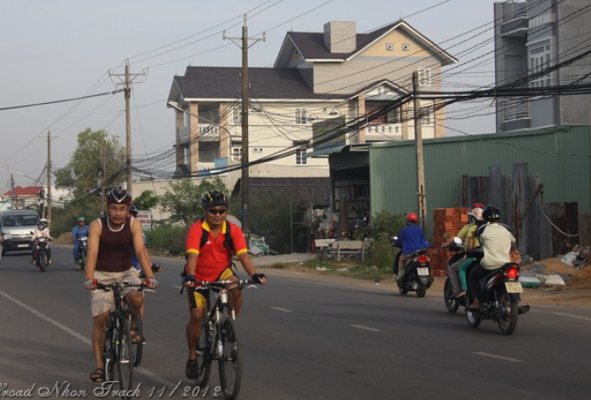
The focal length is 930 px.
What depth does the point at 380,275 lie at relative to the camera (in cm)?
2678

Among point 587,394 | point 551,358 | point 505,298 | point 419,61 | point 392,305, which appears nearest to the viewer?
point 587,394

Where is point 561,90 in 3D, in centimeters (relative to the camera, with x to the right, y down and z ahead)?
(671, -277, 2350)

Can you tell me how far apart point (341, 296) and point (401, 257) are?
1.54 metres

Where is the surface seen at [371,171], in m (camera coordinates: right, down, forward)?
(2.95, -1.11, 35.93)

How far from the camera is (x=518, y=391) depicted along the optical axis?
8.78 m

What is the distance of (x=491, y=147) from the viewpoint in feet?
102

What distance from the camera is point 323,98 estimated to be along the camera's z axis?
65389 millimetres

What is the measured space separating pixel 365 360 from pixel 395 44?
57.7m

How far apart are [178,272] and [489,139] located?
36.6 ft

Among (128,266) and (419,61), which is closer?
(128,266)

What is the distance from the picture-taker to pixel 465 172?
32.0 meters

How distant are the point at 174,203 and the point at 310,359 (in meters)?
47.5

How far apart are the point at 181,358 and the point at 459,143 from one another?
882 inches

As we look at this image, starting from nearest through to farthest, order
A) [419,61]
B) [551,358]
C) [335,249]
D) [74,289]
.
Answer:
[551,358] → [74,289] → [335,249] → [419,61]

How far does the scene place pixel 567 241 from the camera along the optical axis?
26216mm

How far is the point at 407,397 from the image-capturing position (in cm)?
855

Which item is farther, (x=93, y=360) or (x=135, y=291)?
(x=93, y=360)

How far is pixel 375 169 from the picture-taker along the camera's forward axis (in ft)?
118

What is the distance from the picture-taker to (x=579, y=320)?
14.8 meters

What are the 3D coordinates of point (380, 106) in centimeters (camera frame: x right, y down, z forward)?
(599, -659, 6545)

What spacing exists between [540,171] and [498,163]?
1.98m
